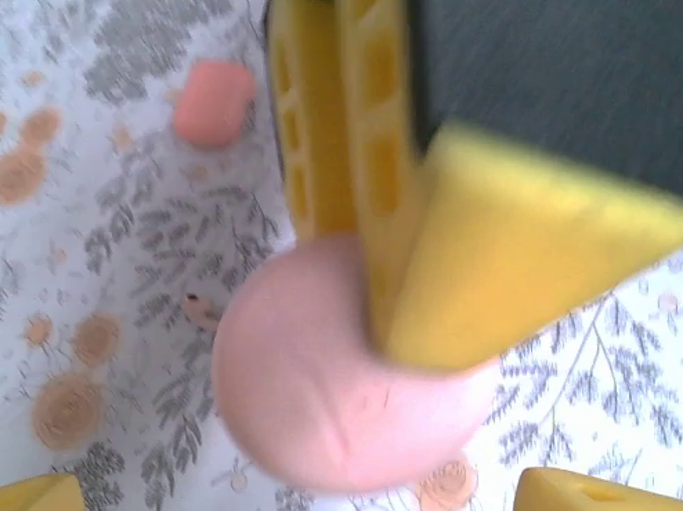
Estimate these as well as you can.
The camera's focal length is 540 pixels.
<question>will need to grip the small pink nub at x=217, y=94, how wide is it
Give it in metres. No need to be exact.</question>
<answer>0.04</answer>
<question>the depth at the small pink nub at x=217, y=94 in metres? No need to be exact.</question>
<answer>0.34</answer>
